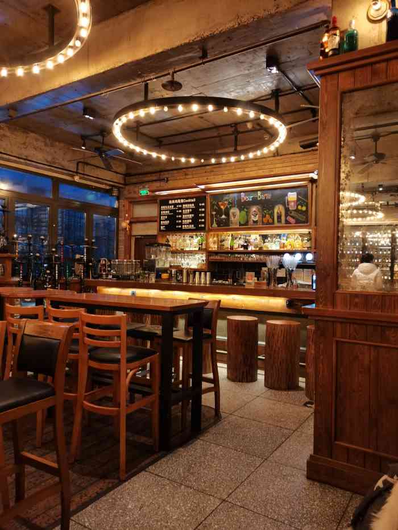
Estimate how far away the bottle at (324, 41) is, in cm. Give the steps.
Opposite edges: (326, 23), (326, 58)
Real size: about 22.0 cm
Size in the image = 58 - 23 = 35 px
Focal length: about 400 px
Depth = focal length * real size / size in the image = 400 * 22.0 / 35 = 251.4 cm
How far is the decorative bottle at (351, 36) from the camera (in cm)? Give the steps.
Opposite edges: (352, 19), (352, 51)
Real size: about 19.8 cm
Size in the image = 51 - 19 = 32 px
Depth = focal length * real size / size in the image = 400 * 19.8 / 32 = 247.5 cm
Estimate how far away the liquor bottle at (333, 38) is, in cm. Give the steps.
Opposite edges: (335, 15), (333, 55)
Real size: about 26.1 cm
Size in the image = sqrt((335 - 333)^2 + (55 - 15)^2) = 40 px
Depth = focal length * real size / size in the image = 400 * 26.1 / 40 = 261.0 cm
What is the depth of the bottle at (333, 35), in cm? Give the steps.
Opposite edges: (335, 15), (333, 55)
Real size: about 26.1 cm
Size in the image = sqrt((335 - 333)^2 + (55 - 15)^2) = 40 px
Depth = focal length * real size / size in the image = 400 * 26.1 / 40 = 261.0 cm
